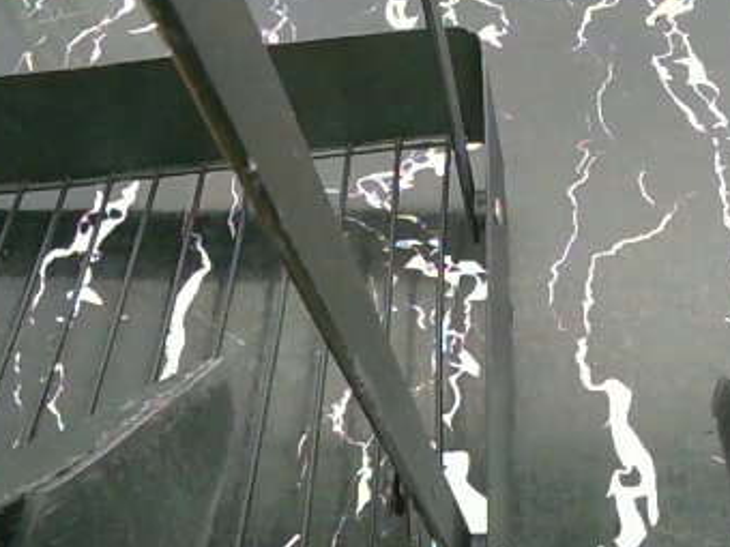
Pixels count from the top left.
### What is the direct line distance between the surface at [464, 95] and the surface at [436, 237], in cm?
5.3cm

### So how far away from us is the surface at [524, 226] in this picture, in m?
0.287m

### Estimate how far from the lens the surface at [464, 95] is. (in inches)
10.1in

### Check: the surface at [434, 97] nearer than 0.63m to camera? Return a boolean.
true

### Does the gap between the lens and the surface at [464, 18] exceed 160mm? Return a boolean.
true

